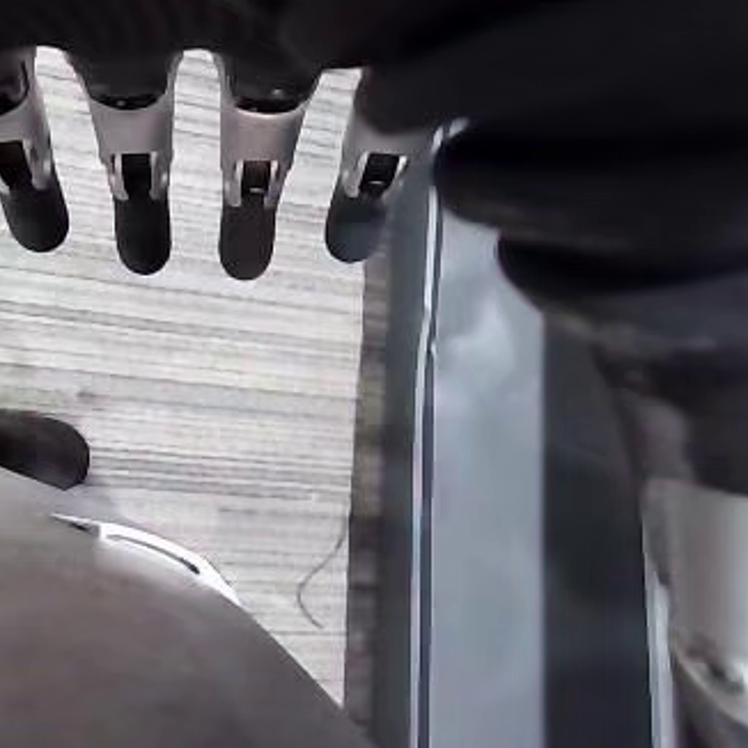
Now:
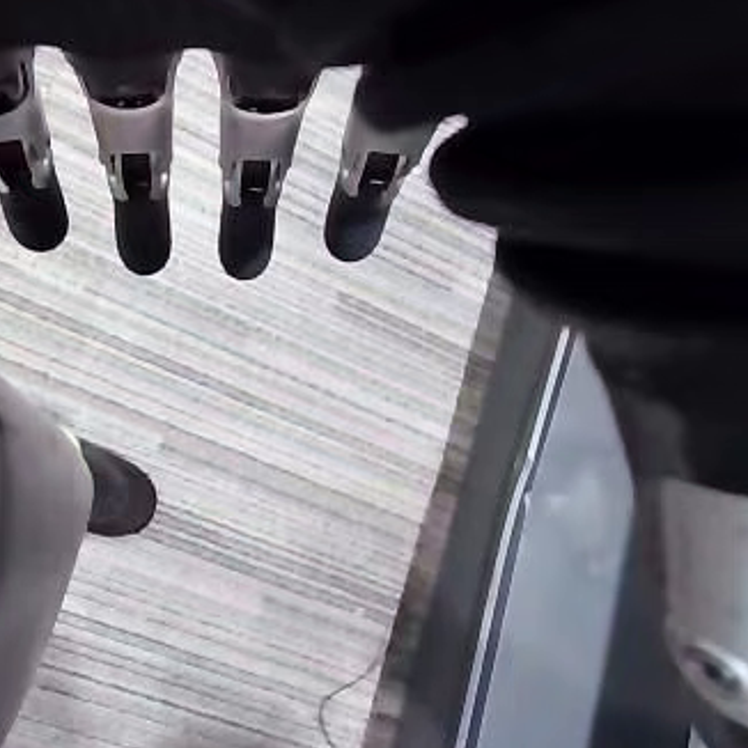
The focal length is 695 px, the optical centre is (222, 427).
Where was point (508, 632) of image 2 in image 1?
[440, 482]
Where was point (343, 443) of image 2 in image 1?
[259, 342]
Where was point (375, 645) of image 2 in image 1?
[337, 524]
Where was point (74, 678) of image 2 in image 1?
hidden
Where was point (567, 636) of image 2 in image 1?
[500, 469]
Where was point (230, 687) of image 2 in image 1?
hidden
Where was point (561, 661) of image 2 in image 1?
[498, 494]
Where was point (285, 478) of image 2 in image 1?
[210, 391]
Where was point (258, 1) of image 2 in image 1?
on the gripper
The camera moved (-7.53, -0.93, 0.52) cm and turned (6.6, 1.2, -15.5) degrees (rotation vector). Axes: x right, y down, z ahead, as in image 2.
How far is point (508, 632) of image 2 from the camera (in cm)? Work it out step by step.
Same point in image 1: (440, 482)
Lens distortion: small
Corrected for the turn = (440, 482) rotated by (-6.6, -1.2, 15.5) degrees = (395, 618)
Disparity in x = 395 − 508 = -113 px
Pixels from centre = 395 − 222 = 173 px
Depth = (focal length × move right − pixels from centre × move ahead) / disparity = (695 × (-7.53) − 173 × 0.52) / (-113) = (-5233.35 − 89.96) / (-113) = -5323.31 / (-113) = 47.1 cm
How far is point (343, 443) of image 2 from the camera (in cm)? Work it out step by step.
Same point in image 1: (259, 342)
Lens distortion: small
Corrected for the turn = (259, 342) rotated by (-6.6, -1.2, 15.5) degrees = (255, 432)
Disparity in x = 255 − 343 = -88 px
Pixels from centre = 255 − 222 = 33 px
Depth = (focal length × move right − pixels from centre × move ahead) / disparity = (695 × (-7.53) − 33 × 0.52) / (-88) = (-5233.35 − 17.16) / (-88) = -5250.51 / (-88) = 59.7 cm
